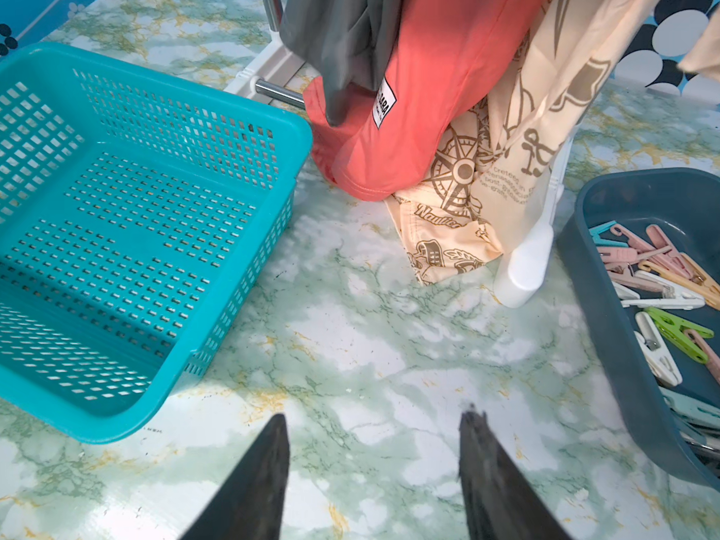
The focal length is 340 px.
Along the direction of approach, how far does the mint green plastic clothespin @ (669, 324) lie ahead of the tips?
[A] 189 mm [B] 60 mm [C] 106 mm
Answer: A
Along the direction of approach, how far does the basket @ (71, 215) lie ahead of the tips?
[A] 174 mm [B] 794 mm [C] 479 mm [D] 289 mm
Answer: D
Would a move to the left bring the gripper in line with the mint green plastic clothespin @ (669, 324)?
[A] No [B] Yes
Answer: A
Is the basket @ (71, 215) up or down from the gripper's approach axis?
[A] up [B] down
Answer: B
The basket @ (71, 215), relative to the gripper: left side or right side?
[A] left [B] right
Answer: A
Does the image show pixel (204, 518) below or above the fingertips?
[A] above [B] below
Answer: B
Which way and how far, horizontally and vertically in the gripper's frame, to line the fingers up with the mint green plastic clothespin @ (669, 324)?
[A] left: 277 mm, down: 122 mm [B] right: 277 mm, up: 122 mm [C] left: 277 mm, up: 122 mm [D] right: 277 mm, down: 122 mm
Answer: D
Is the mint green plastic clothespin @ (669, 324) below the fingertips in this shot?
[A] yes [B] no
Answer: B
